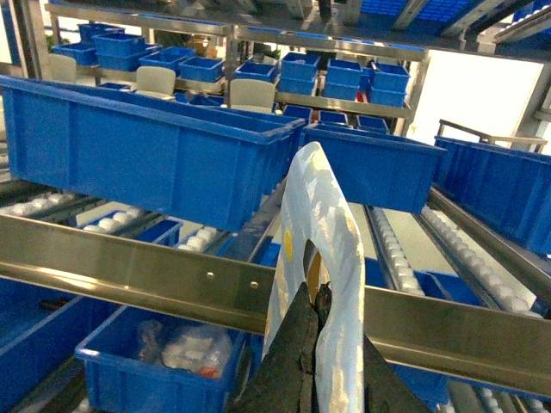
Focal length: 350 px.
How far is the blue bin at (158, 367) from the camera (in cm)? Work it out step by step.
True size ≈ 36.3 cm
Opposite edges: (76, 349), (234, 385)
Size in the image = √((234 - 76)² + (385 - 349)²) = 162 px
Distance = focal length · true size / size in the image = 350 · 36.3 / 162 = 78.4 cm
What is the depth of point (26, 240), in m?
0.478
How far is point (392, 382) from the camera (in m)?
0.065
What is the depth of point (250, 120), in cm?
85.2
